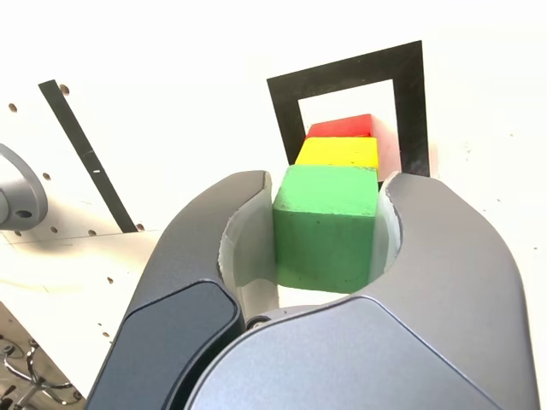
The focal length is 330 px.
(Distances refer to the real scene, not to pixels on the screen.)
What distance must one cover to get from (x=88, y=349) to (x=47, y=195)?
0.898 ft

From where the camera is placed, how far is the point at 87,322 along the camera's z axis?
44.9cm

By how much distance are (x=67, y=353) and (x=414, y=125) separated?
579 mm

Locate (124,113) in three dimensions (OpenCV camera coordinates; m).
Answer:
(-0.118, -0.074, 0.266)

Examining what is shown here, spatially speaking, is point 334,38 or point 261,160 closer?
point 334,38

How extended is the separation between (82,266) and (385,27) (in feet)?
1.27

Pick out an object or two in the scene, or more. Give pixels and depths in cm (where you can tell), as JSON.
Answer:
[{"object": "red cube", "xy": [341, 126], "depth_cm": 21.6}, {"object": "yellow cube", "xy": [338, 152]}, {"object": "thin black strip", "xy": [85, 154], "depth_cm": 29.9}, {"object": "green cube", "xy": [326, 226], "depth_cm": 11.0}]

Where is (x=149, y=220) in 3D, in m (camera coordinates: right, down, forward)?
(-0.117, 0.015, 0.321)

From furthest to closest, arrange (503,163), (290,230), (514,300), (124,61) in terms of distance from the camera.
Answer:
(124,61)
(503,163)
(290,230)
(514,300)

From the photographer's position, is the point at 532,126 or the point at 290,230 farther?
the point at 532,126

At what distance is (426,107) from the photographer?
8.27 inches

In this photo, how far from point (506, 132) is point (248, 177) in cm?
18.5

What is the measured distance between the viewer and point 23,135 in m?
0.30

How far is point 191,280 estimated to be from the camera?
0.247 feet

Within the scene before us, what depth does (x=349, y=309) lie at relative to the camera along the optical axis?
6.1 cm

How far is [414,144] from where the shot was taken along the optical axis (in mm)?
224

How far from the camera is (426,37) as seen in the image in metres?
0.19

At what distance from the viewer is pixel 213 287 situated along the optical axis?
7.3cm
